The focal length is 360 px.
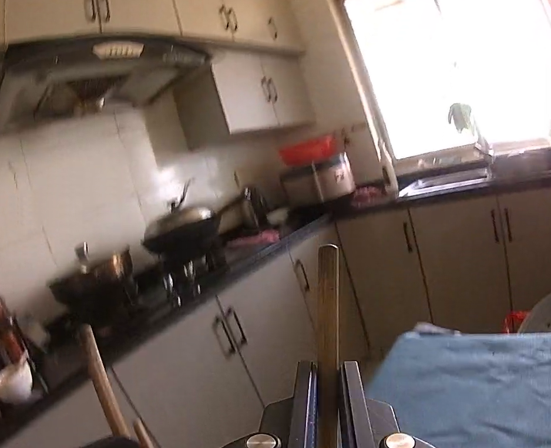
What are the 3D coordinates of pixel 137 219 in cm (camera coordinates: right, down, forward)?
(-59.1, -3.2, 147.4)

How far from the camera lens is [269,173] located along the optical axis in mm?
2164

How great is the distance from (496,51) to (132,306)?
1.99 metres

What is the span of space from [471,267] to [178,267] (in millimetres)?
1108

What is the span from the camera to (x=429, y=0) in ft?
5.24

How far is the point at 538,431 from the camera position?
23.9 cm

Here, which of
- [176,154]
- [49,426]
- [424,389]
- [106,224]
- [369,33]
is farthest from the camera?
[369,33]

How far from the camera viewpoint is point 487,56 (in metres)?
1.50

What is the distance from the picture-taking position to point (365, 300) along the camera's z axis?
1639 mm

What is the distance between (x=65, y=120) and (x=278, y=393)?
1349 millimetres

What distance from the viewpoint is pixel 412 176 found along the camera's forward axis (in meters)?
1.84

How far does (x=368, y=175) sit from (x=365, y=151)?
144 millimetres

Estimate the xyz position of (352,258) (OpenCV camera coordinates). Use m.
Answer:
(0.351, 0.156, 1.617)

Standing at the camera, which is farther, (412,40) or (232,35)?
(412,40)

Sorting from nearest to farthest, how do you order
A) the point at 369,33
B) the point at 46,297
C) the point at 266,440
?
the point at 266,440
the point at 46,297
the point at 369,33

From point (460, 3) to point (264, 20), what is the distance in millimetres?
1055

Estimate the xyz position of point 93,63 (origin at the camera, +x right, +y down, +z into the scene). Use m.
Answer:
(-0.559, -0.503, 0.923)

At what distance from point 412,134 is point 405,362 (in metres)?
1.71

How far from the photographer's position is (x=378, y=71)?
191.3 cm

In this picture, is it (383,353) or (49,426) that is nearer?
(49,426)

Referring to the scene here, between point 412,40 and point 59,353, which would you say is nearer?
point 59,353

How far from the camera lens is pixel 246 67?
5.576ft

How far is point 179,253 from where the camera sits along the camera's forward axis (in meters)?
1.26
